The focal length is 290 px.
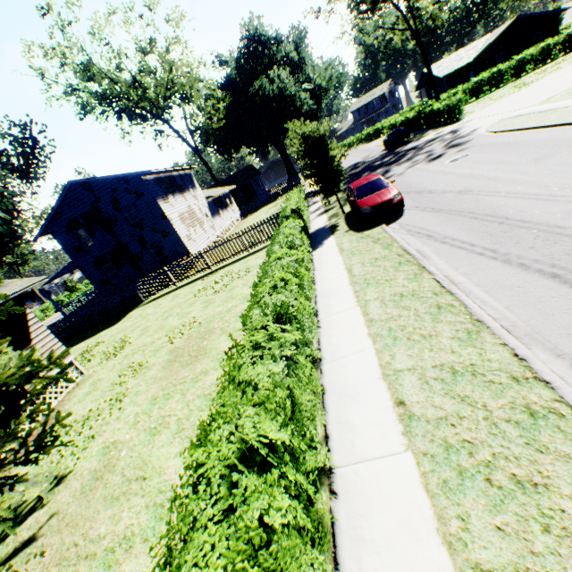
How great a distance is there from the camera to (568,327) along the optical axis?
4379 mm

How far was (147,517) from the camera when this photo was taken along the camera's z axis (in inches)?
193

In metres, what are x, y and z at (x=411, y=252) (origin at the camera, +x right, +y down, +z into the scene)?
(3.78, -1.01, 8.61)

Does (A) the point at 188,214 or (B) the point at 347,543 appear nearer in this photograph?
(B) the point at 347,543

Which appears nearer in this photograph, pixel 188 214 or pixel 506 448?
pixel 506 448

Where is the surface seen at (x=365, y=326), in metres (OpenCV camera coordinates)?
(1.83, 0.93, 6.53)

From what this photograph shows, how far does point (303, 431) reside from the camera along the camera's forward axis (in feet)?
13.0

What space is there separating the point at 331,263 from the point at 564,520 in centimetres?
882

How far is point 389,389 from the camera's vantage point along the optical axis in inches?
188

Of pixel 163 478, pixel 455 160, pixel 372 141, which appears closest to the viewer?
pixel 163 478

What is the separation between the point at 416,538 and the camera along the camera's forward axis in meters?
3.01

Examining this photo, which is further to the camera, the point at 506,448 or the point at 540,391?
the point at 540,391

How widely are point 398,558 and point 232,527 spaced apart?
1884mm

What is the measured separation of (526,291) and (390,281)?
2910 mm

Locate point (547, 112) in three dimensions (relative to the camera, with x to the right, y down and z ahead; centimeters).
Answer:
(1396, -928, 1527)

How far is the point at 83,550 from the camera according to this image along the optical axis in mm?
4941

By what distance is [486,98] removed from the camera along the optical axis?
108 feet

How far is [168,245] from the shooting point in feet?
80.0

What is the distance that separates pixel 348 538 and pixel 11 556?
6.93 m

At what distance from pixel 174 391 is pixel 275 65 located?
59.0 meters

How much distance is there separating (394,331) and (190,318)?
9.92 m

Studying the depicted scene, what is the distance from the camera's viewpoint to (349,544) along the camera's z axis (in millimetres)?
3229

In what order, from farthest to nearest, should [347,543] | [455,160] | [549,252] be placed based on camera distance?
[455,160] > [549,252] > [347,543]
